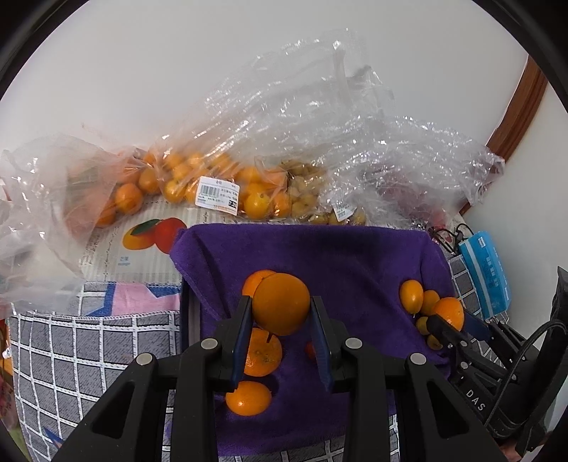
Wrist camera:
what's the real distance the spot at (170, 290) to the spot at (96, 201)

12.4 centimeters

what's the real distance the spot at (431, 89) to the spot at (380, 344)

40.8 centimeters

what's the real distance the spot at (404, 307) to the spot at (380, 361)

20.1 centimeters

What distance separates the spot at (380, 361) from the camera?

6.5 centimeters

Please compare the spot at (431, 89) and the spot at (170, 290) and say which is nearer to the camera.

the spot at (170, 290)

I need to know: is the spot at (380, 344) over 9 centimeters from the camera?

yep

